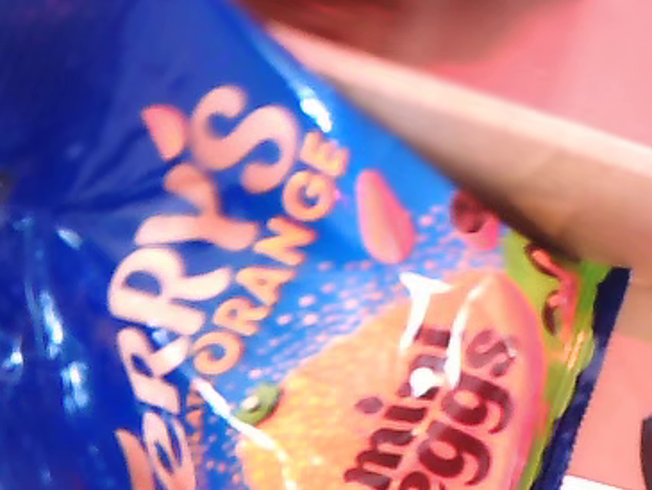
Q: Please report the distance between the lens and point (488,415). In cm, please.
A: 13.3
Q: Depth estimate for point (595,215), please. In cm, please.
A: 17.7
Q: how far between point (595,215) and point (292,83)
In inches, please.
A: 3.2
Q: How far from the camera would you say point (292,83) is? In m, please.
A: 0.133
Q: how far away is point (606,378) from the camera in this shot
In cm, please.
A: 20.6
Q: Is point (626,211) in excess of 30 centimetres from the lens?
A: No
